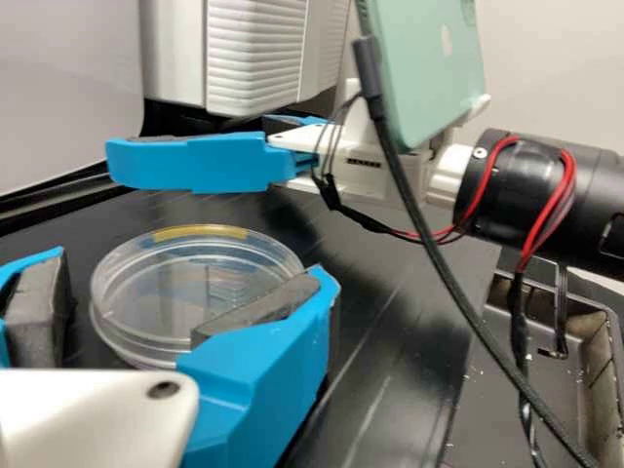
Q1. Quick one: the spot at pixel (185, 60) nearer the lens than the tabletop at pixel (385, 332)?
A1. no

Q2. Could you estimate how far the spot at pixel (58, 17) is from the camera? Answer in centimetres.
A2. 28.1

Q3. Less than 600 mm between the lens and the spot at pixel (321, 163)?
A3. yes

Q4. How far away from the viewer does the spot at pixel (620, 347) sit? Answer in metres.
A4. 0.426

